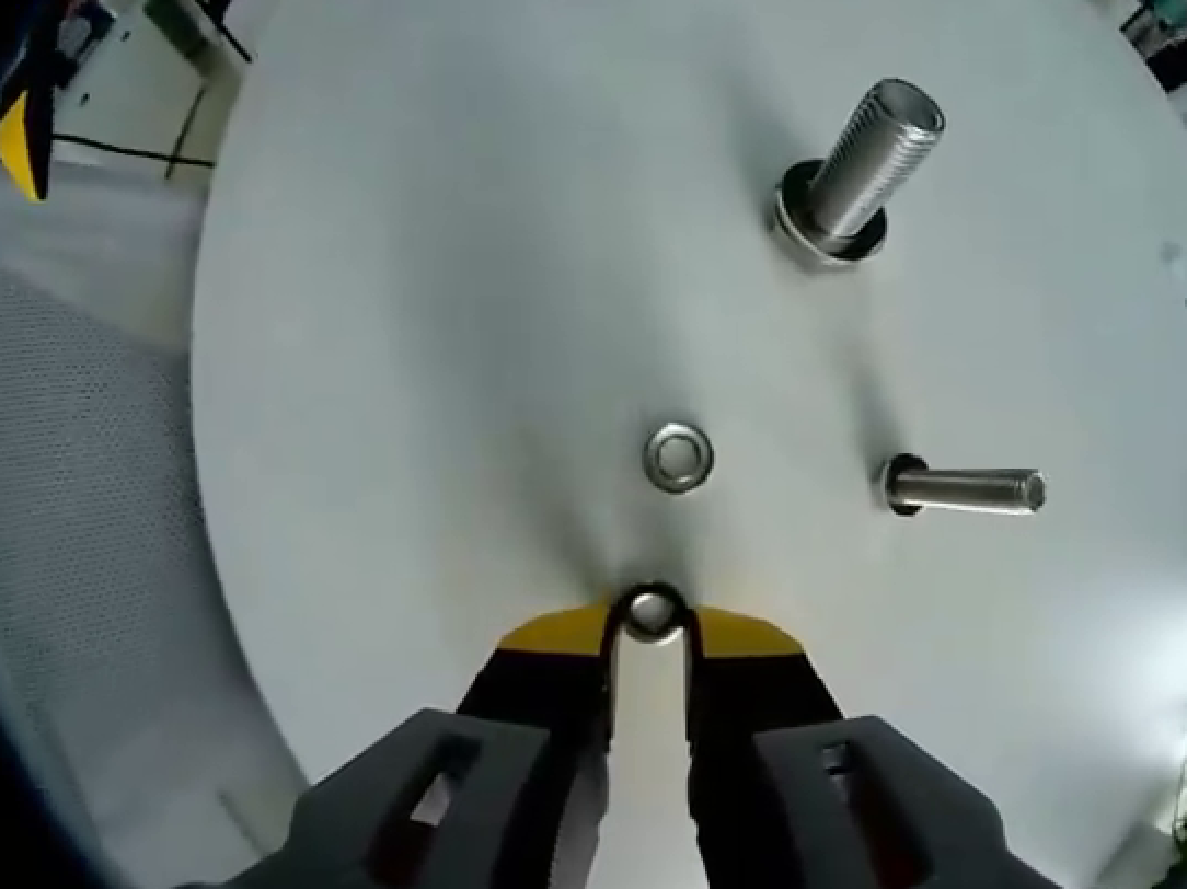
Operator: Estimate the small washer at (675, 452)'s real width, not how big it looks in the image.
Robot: 1.9 centimetres
